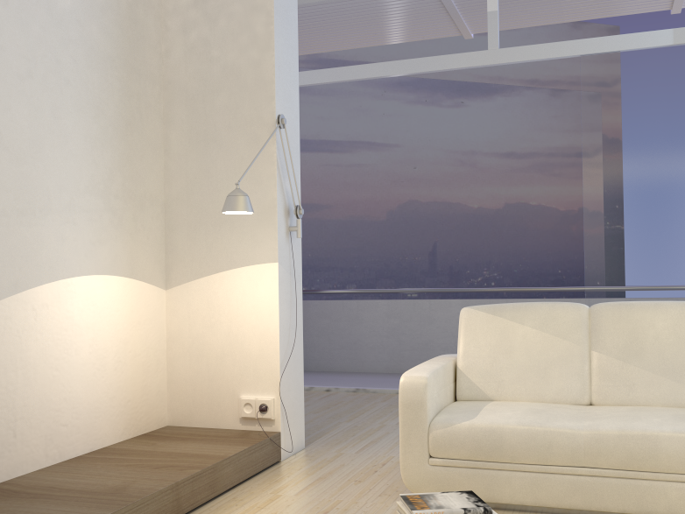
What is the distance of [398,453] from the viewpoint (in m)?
4.39

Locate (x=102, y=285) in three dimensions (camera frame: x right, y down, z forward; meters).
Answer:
(-1.21, 0.15, 3.90)

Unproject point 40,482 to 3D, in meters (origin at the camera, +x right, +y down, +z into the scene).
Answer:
(-1.26, 0.94, 3.19)

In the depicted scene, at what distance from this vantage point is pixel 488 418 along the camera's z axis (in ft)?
11.0

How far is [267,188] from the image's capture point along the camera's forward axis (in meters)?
4.27

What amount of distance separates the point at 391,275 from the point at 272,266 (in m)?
7.32

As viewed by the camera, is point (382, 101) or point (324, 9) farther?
point (382, 101)

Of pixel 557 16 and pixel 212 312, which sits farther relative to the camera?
pixel 557 16

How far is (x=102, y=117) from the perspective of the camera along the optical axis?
3.94 meters

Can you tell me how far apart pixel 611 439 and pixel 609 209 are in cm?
338

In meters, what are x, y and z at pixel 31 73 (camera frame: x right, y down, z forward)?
(-1.39, -0.82, 3.46)

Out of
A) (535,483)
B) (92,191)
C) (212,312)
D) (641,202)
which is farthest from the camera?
(641,202)

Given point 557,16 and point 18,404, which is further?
point 557,16

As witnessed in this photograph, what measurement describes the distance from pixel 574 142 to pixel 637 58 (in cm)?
678

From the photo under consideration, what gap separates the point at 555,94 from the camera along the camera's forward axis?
1264 centimetres

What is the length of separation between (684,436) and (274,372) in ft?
6.81

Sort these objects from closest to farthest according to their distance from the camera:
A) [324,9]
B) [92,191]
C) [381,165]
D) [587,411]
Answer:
1. [587,411]
2. [92,191]
3. [324,9]
4. [381,165]

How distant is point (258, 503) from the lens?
3417 millimetres

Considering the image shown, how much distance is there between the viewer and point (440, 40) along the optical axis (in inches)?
488

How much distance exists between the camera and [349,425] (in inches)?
206

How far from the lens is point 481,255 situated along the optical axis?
474 inches

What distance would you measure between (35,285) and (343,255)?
7904mm

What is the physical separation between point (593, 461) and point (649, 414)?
382 millimetres
